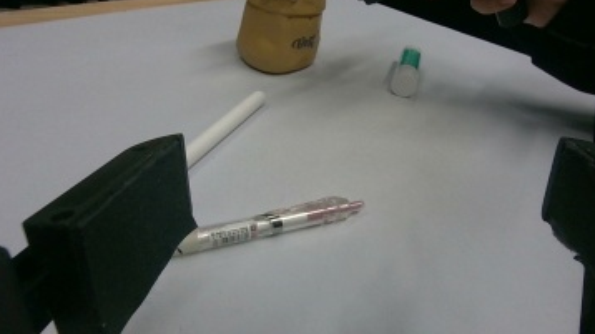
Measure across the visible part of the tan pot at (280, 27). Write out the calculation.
Real size ≈ 7.7 cm
Edge pixels: (241, 19), (320, 31)
Size in the image = √((320 - 241)² + (31 - 19)²) = 80 px
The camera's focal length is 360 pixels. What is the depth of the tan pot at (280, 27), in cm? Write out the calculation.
Depth = focal length · real size / size in the image = 360 · 7.7 / 80 = 34.6 cm
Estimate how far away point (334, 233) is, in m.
0.208
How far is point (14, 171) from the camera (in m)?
0.201
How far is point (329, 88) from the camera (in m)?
0.354
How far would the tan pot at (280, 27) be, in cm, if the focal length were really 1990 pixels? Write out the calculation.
Depth = focal length · real size / size in the image = 1990 · 7.7 / 80 = 191.5 cm
